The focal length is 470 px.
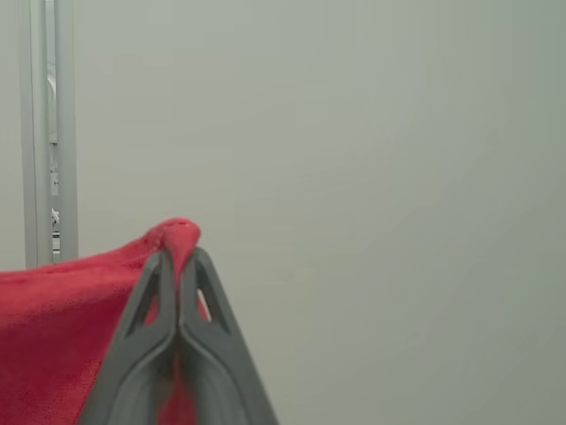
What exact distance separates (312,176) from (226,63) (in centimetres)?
19.1

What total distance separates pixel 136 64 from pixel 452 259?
484 millimetres

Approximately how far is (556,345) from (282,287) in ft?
1.073

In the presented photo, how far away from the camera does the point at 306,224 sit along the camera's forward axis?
0.637 m

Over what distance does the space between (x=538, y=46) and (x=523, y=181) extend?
16.1 centimetres

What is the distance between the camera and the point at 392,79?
63.5 centimetres

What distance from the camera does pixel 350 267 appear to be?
636mm

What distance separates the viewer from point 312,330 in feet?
2.079

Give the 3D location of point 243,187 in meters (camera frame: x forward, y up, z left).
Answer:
(0.638, 0.034, 0.055)

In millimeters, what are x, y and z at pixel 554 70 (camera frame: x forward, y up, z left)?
(633, 167, -312)

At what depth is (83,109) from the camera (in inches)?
24.83

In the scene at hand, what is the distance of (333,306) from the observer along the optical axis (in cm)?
63.5

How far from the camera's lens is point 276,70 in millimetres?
635

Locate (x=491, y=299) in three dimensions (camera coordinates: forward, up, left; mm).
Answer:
(633, -106, -246)

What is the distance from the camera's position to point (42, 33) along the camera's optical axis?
2.034 ft

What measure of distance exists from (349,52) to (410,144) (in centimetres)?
14.0

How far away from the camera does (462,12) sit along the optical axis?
0.631 meters
